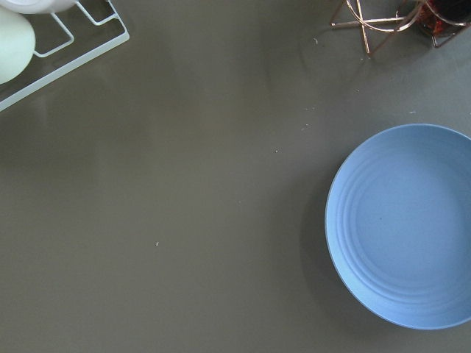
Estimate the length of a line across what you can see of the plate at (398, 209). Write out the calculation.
Physical size ≈ 21.7 cm
Edges: (398, 126), (398, 323)
Size in pixels = 323 - 126 = 197 px
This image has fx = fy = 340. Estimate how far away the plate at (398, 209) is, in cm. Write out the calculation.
Distance = focal length · physical size / size in pixels = 340 · 21.7 / 197 = 37.5 cm
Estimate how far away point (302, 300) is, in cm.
38.6
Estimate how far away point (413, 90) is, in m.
0.42
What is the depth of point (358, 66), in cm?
41.9
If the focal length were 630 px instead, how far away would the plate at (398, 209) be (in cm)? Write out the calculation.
Distance = focal length · physical size / size in pixels = 630 · 21.7 / 197 = 69.4 cm
